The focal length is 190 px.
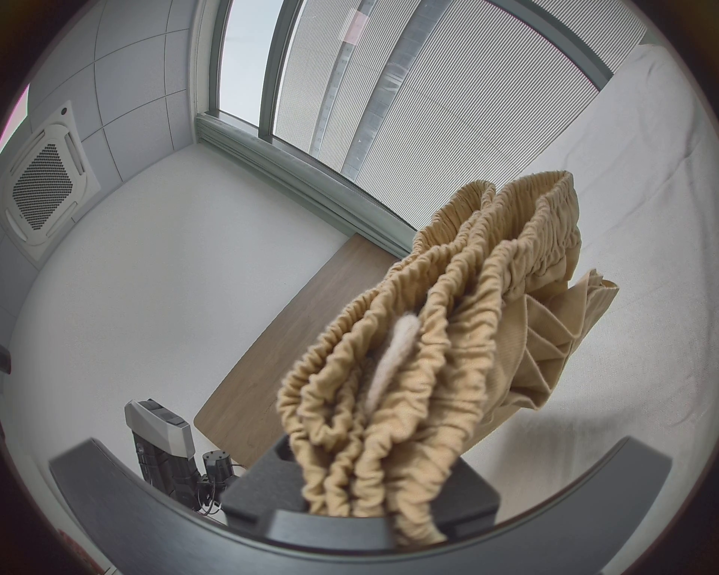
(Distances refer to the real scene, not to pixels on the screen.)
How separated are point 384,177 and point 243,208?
3.353 ft

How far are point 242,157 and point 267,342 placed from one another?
1526 millimetres

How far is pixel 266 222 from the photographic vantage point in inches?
49.66

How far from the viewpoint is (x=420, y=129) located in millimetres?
820

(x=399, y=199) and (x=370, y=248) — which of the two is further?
(x=370, y=248)

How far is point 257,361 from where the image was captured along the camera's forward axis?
2.730 feet

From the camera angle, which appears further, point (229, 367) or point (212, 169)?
point (212, 169)

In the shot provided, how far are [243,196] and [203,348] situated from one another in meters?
1.127

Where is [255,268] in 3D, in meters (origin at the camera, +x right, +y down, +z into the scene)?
(-0.626, -0.113, 1.089)

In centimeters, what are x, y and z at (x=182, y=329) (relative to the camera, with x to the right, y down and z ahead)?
(-91.6, 21.8, 77.8)

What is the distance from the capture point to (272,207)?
1.331 m

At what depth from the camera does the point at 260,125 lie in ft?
3.855

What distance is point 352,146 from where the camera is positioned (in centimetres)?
107.9

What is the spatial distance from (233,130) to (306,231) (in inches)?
44.84

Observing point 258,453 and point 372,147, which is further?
point 372,147

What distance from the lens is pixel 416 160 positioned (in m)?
0.950

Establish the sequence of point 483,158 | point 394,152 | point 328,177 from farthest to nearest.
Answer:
point 328,177 > point 394,152 > point 483,158

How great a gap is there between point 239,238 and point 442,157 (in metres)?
1.317

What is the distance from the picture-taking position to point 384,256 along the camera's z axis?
1.369m

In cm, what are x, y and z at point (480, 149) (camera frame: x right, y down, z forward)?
(60.5, -68.3, 73.7)

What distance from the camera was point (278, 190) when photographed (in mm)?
1406

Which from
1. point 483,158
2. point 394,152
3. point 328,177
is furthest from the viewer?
point 328,177

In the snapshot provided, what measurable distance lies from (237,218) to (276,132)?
795mm
